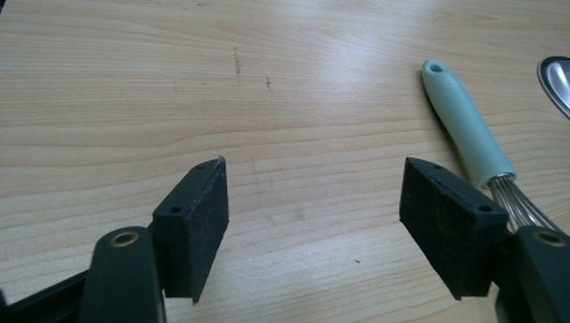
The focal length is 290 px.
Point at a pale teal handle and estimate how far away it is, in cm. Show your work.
Pixel: (487, 163)
Opposite edges: (449, 131), (479, 113)
Apparent size = sqrt((479 - 449)**2 + (131 - 113)**2) = 35 px
Actual size ~ 2.3 cm
Distance = focal length * actual size / apparent size = 290 * 2.3 / 35 = 19.1 cm
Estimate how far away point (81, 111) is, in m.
0.166
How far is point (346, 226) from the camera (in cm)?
16.5
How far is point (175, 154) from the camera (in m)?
0.165
